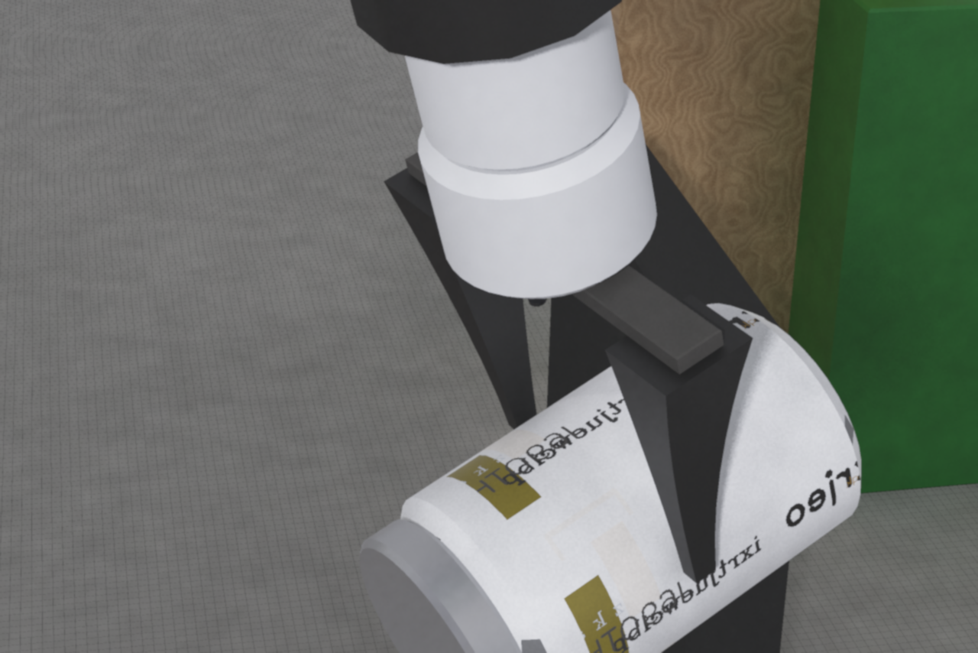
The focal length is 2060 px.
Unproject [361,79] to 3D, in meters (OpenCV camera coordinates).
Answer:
(-0.272, -0.528, 4.402)

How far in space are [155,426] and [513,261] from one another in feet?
8.29

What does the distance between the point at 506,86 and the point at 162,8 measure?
4.44 metres

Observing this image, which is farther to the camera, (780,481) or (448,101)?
(780,481)

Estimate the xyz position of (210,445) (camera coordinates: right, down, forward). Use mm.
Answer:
(-402, 171, 2964)

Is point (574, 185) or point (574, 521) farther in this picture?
point (574, 521)

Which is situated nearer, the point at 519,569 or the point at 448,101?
the point at 448,101

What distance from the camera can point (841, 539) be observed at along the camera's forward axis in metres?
2.77

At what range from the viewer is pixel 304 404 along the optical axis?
308.1 cm

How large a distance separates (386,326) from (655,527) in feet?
8.96

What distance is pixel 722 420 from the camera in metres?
0.56

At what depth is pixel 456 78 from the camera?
0.51 metres

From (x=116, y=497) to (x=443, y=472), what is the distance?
1.497 feet

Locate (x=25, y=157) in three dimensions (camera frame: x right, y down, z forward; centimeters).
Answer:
(-89.1, -32.4, 395.4)

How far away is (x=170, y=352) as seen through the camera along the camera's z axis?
322.6 centimetres

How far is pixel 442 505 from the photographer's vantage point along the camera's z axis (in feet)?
2.00

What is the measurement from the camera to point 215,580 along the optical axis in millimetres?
2648

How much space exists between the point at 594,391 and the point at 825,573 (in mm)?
2120

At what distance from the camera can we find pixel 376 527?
9.100ft

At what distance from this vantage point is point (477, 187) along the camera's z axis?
528 mm

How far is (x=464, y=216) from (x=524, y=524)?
0.357 ft
